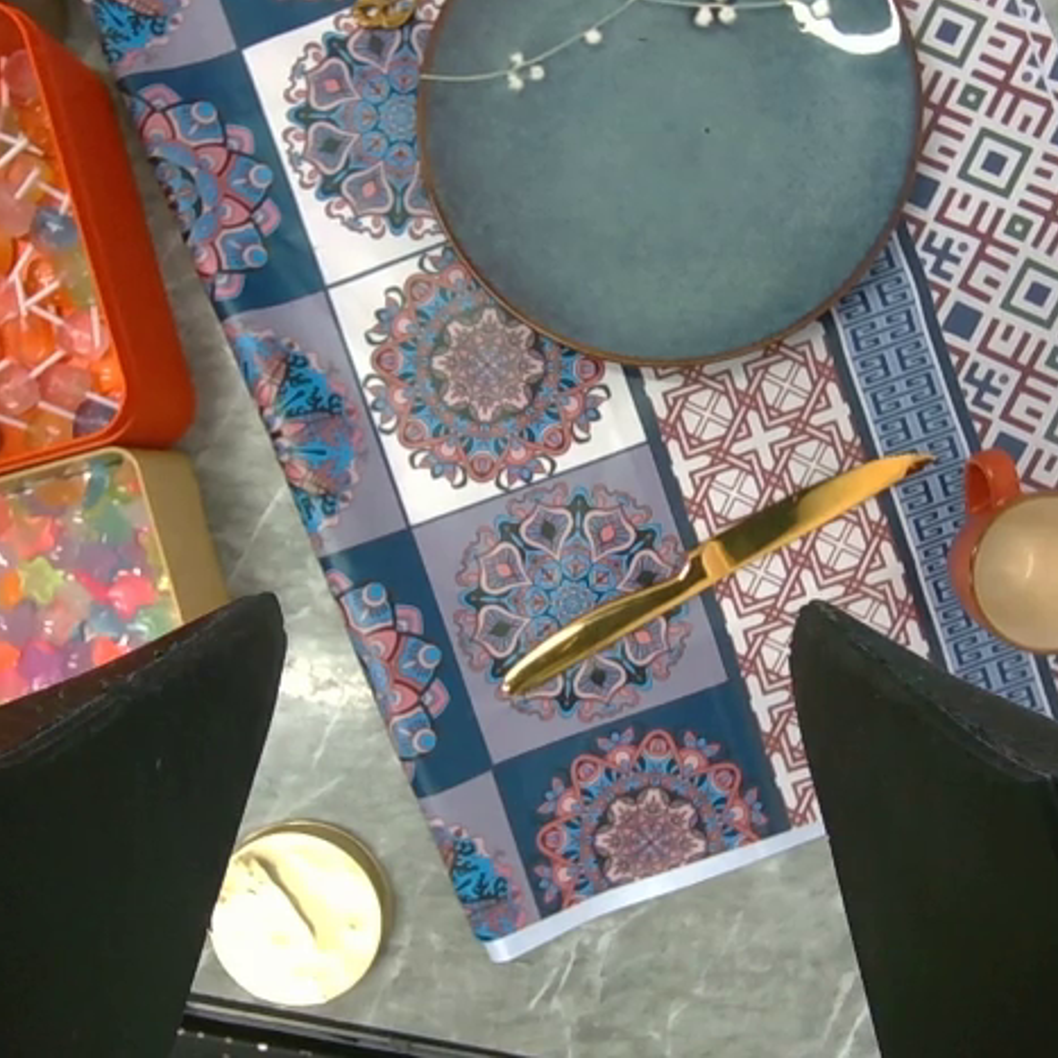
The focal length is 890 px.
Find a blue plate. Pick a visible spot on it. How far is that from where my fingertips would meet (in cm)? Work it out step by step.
Where the fingertips would meet: pixel (529, 621), depth: about 14.9 cm
Blue plate: pixel (676, 195), depth: about 39.1 cm
Ahead = object depth - fingertip depth = 39.1 - 14.9 = 24.2 cm
Right of the fingertips: about 5.6 cm
Down from the fingertips: about -15.6 cm
Total distance = sqrt(ahead^2 + right^2 + down^2) = sqrt(24.2^2 + 5.6^2 + (-15.6)^2) = 29.3 cm
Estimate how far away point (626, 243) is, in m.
0.392
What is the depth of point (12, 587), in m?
0.406
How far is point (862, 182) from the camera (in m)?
0.377
